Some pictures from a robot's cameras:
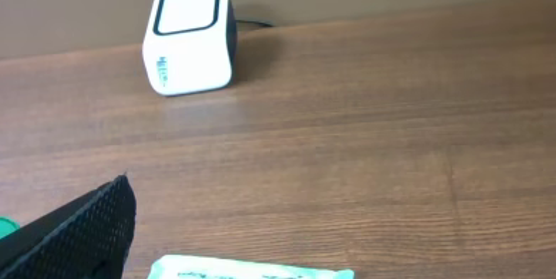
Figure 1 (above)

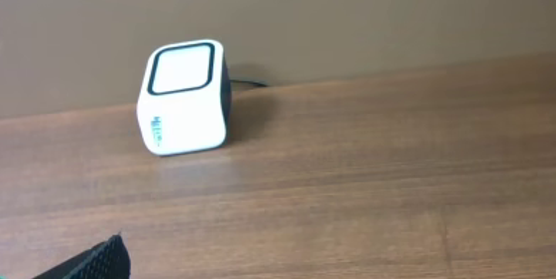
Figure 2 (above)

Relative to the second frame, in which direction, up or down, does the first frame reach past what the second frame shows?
down

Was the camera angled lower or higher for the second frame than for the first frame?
higher

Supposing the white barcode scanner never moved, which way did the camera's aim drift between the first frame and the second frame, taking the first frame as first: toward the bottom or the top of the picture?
the top

